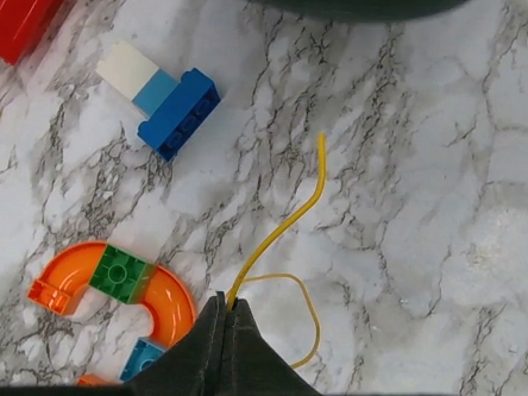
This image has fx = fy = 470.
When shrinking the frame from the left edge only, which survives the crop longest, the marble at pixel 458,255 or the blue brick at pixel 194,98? the marble
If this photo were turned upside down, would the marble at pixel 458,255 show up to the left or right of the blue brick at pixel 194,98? left
